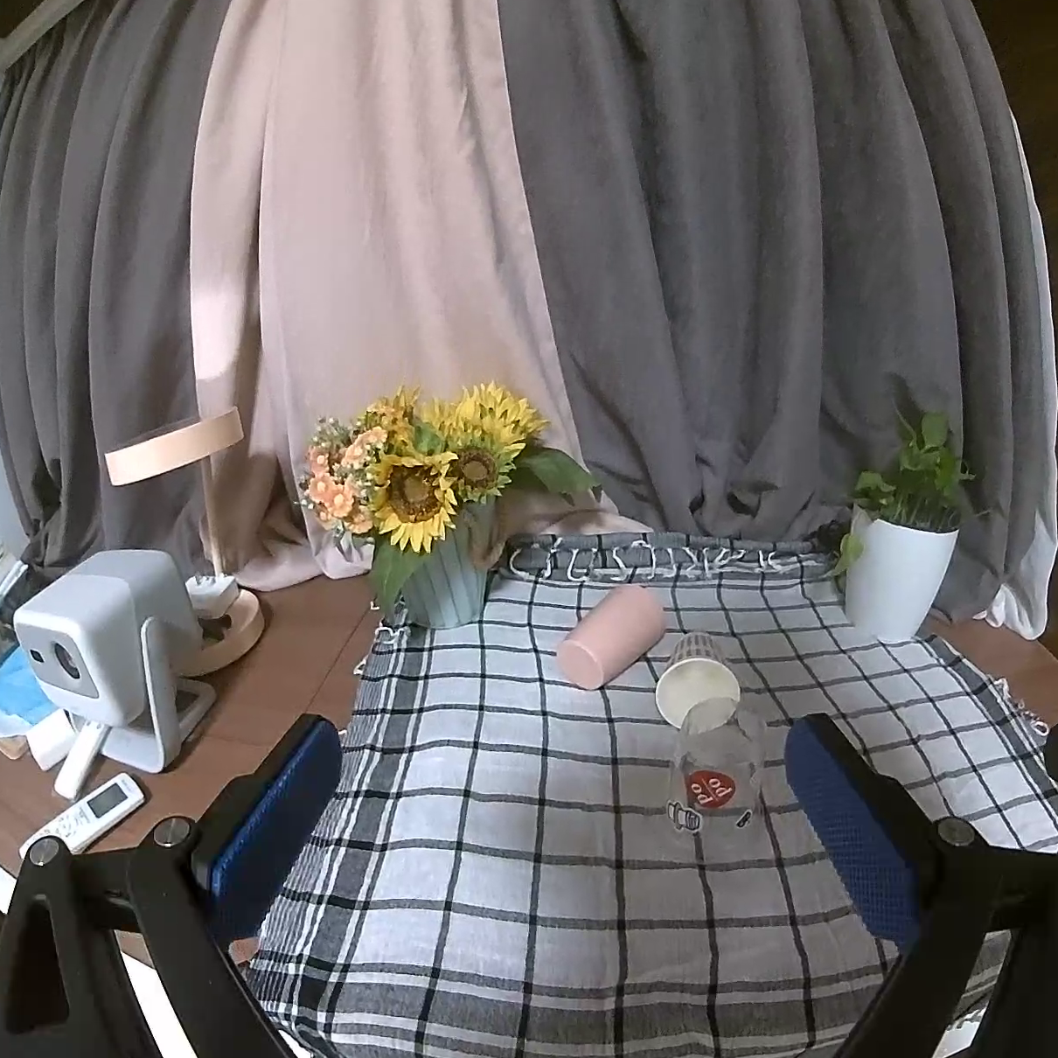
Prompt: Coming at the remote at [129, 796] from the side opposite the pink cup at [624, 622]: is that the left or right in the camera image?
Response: Left.

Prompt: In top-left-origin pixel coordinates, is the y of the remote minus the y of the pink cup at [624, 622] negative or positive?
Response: Positive.

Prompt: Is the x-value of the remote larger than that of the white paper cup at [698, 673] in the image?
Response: No.

